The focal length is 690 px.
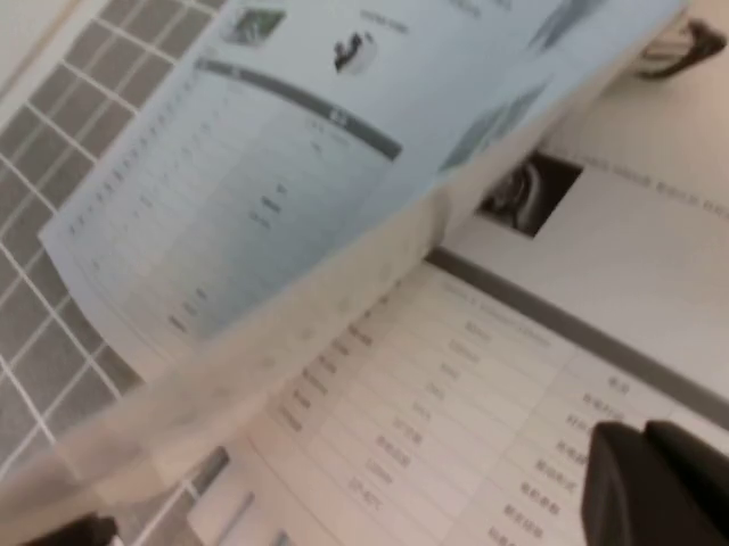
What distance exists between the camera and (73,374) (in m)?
0.341

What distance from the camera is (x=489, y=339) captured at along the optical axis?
22.6 centimetres

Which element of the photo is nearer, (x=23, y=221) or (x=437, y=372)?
(x=437, y=372)

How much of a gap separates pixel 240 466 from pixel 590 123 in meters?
0.179

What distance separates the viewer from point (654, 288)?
0.685 ft

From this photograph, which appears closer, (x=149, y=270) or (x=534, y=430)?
(x=534, y=430)

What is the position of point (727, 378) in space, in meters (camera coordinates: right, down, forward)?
(0.100, 0.025, 0.190)

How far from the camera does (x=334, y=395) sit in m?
0.247

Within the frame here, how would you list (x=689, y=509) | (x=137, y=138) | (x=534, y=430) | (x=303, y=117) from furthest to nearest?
(x=137, y=138), (x=303, y=117), (x=534, y=430), (x=689, y=509)

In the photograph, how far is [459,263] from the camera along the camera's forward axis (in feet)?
0.800

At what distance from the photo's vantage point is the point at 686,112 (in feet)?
0.751

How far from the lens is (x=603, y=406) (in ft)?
0.661

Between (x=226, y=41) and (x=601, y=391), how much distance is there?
0.283 metres

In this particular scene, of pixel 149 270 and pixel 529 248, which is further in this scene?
pixel 149 270

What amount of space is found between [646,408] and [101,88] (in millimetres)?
382

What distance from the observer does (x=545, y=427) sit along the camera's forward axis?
0.206 meters

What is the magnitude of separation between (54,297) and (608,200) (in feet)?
0.944

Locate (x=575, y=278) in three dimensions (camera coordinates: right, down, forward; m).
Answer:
(0.068, -0.003, 0.221)

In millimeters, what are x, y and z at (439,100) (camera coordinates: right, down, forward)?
(31, -76, 280)

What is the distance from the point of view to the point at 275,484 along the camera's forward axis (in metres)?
0.244

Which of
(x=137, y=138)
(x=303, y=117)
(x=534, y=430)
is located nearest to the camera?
(x=534, y=430)

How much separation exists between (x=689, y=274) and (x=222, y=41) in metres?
0.281

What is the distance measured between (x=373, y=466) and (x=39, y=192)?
30.4 cm
